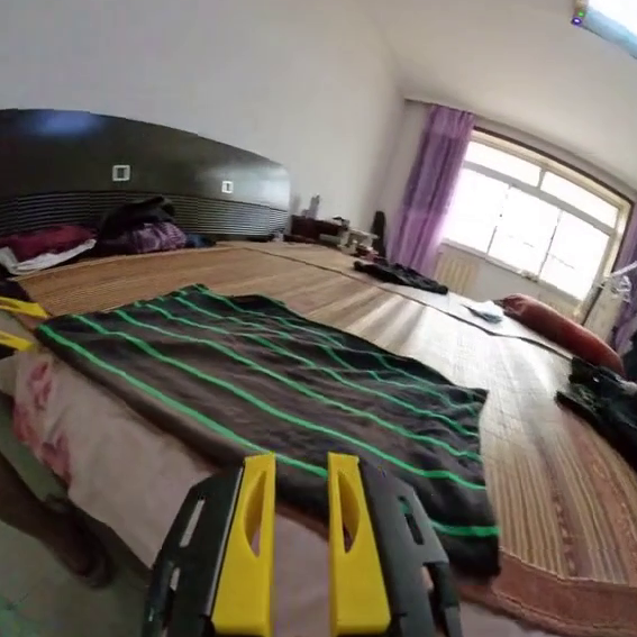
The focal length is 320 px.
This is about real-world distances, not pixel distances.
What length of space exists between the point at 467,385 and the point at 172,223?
1.625 m

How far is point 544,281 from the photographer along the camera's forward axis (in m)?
4.861

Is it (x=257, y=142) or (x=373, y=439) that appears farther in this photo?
(x=257, y=142)

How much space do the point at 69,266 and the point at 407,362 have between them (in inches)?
44.15

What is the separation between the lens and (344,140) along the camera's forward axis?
401.3cm

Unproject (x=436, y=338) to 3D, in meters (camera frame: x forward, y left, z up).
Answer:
(0.993, -0.378, -0.051)

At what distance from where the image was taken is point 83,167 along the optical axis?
1381 mm

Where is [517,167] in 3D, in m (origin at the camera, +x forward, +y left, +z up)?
(4.787, -3.358, 2.833)

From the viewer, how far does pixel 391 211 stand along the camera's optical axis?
5.755m

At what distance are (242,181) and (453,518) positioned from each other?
2791mm

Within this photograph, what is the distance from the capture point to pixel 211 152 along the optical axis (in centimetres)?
221.2

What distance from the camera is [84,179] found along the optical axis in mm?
1403

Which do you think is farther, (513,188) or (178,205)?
(513,188)

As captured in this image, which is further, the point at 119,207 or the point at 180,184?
the point at 180,184

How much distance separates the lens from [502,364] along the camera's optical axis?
3.139ft

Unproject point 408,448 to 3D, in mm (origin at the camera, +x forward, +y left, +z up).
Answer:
(385, -122, -166)

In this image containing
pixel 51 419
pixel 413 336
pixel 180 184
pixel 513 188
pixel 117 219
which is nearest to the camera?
pixel 51 419

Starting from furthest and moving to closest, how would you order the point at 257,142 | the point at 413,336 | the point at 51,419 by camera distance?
the point at 257,142 → the point at 413,336 → the point at 51,419

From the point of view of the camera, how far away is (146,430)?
1.073 feet

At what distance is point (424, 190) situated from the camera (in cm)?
535.5

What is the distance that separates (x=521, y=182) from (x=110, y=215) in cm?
594.0

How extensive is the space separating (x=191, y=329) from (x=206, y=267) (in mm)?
642

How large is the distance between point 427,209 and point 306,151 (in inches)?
112.21
